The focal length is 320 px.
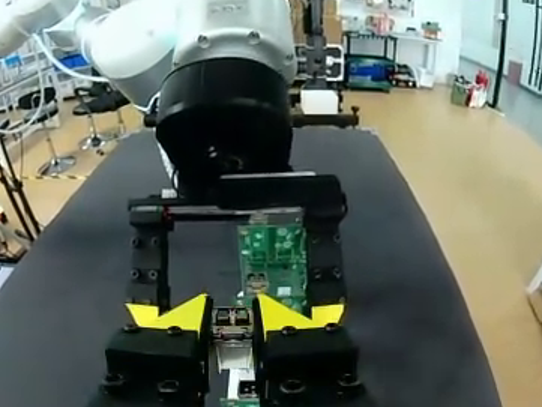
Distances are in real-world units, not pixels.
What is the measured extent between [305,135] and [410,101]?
316.1 cm

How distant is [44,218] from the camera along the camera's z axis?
1735 millimetres

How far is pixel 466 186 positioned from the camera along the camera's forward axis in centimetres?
189.1

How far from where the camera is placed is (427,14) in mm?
3470

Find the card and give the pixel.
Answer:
[272, 262]

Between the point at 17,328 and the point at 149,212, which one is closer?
the point at 149,212

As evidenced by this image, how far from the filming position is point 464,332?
0.314 meters

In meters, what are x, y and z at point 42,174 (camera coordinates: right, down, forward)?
(-1.962, -0.220, 2.221)

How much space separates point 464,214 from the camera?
166.1 centimetres

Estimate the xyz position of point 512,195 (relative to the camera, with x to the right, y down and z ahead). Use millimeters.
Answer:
(1718, -20, 1766)

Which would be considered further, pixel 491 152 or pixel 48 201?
pixel 491 152

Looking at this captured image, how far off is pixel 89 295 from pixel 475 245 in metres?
1.731

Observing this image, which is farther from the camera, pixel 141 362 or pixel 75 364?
pixel 75 364

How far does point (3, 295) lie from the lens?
1.149 feet

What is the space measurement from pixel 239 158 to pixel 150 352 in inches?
4.81

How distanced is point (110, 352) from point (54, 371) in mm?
322

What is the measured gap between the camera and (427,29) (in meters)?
3.564

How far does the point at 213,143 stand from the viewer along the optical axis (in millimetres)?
167

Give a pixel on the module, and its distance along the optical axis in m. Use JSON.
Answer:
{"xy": [231, 353], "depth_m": 0.122}
